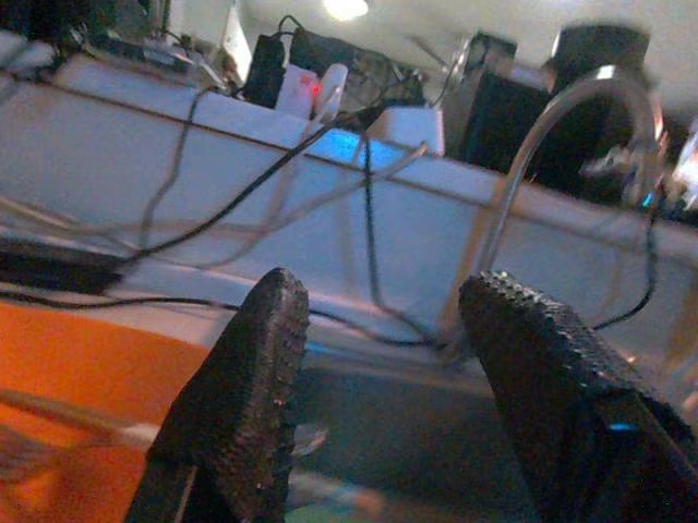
1. What is the depth value of the surface at (263, 211), in centimetres? A rough figure will do.
50 cm.
2. i need the depth for the surface at (36, 242)
(Unit: centimetres) A rough figure will do.
47 cm.
3. Range to the surface at (189, 259), in centimetres? A rough figure will do.
52 cm.
